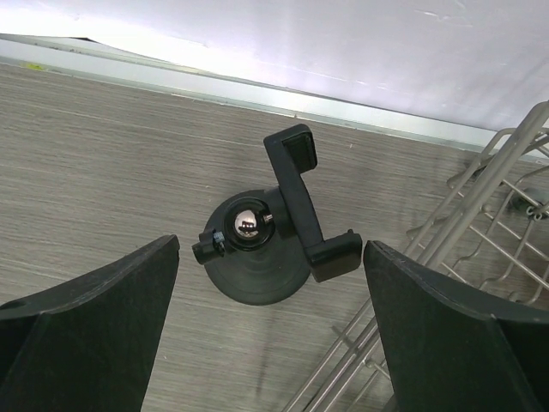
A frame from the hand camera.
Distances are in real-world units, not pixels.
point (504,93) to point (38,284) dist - 50.2 cm
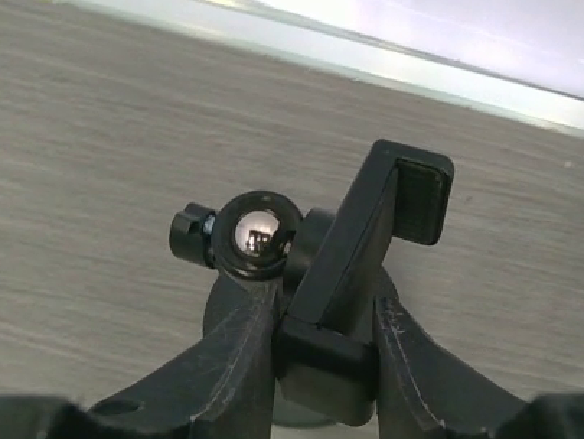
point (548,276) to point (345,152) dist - 14.6 cm
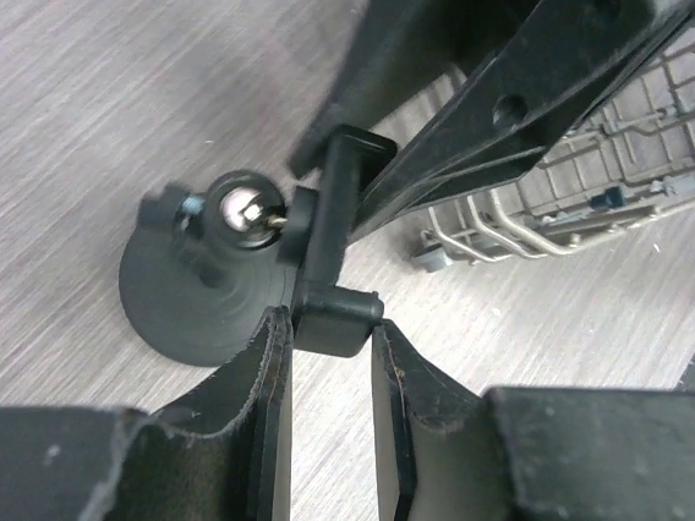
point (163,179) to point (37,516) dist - 31.0 cm
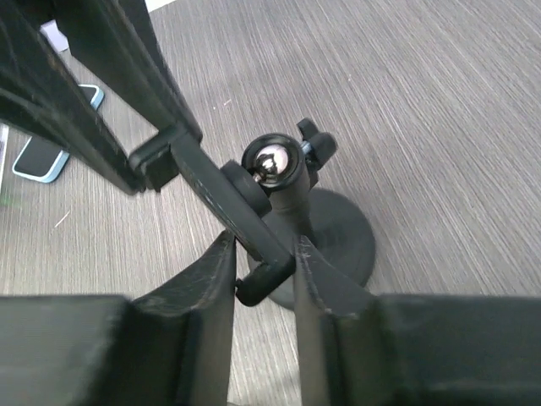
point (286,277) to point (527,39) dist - 38.0 cm
